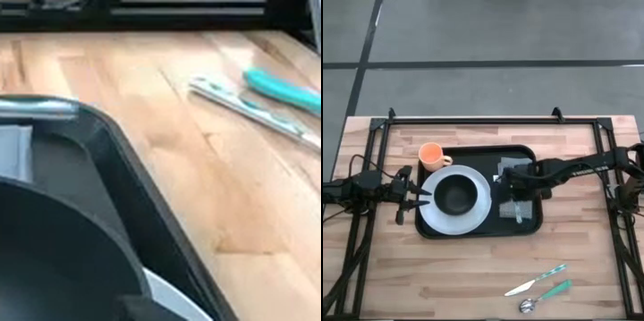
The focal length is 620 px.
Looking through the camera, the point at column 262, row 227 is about 40.2 centimetres away.
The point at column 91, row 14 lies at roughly 72.0 centimetres from the camera.
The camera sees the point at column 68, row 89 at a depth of 56.5 centimetres.
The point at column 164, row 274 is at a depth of 33.0 centimetres.
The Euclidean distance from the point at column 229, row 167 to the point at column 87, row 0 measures 34.2 centimetres.
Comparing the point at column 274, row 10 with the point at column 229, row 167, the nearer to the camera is the point at column 229, row 167.
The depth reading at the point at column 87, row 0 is 72.2 centimetres.
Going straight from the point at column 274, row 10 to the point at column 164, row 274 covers 50.5 centimetres.
